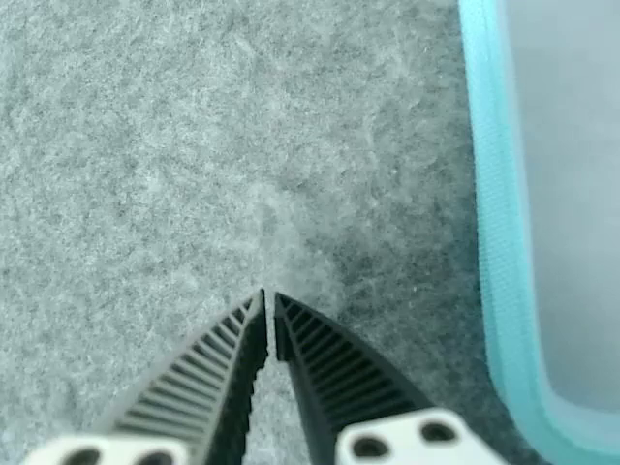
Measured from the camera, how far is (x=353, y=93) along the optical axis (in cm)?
14.9

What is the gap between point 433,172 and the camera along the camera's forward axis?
138mm

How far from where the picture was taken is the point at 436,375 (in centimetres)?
13.1

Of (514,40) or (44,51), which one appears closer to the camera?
(514,40)

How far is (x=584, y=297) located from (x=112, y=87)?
182mm

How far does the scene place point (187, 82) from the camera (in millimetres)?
167

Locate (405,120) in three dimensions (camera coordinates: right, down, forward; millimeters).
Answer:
(31, -38, 143)

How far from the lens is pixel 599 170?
126mm

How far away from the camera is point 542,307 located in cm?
12.6

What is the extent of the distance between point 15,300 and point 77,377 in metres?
0.043

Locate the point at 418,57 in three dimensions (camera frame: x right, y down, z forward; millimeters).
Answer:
(36, -59, 144)

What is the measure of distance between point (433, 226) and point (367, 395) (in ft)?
0.215

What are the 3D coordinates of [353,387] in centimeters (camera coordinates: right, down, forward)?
(0.9, 3.1, 9.1)

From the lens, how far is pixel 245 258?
0.496ft

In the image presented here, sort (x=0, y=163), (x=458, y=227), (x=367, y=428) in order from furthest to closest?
1. (x=0, y=163)
2. (x=458, y=227)
3. (x=367, y=428)

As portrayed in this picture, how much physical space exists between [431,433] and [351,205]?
0.082 metres

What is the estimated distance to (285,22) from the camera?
6.29 inches

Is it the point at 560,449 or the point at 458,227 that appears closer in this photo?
the point at 560,449

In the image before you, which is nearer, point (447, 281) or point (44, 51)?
point (447, 281)

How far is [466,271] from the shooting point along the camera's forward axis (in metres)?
0.132

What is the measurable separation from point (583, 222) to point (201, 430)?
0.115m

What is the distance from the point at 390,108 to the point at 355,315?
0.226ft

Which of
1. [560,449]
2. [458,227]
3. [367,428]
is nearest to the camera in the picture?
[367,428]
